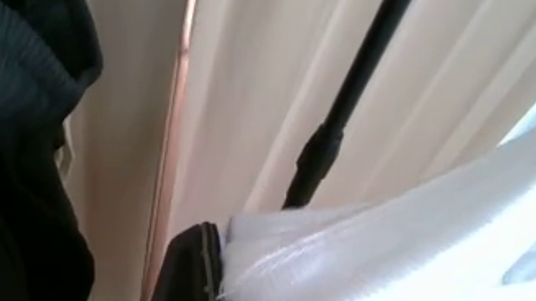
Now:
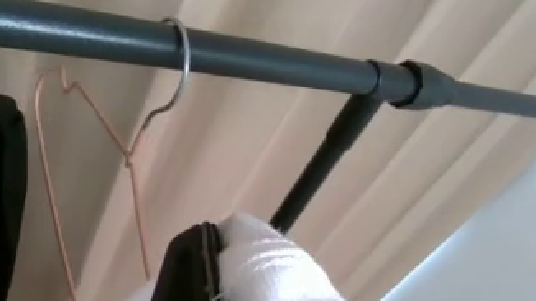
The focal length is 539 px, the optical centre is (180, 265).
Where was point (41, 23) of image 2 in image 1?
out of view
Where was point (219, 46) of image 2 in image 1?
out of view
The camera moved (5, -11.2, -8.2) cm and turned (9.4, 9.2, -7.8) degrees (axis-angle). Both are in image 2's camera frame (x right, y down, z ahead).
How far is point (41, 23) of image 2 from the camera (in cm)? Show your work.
Match in image 1: out of view, so can't triangulate
Depth by eye ≈ 26.1 cm
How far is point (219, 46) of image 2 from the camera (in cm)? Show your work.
Match in image 1: out of view, so can't triangulate
Depth by eye ≈ 30.9 cm
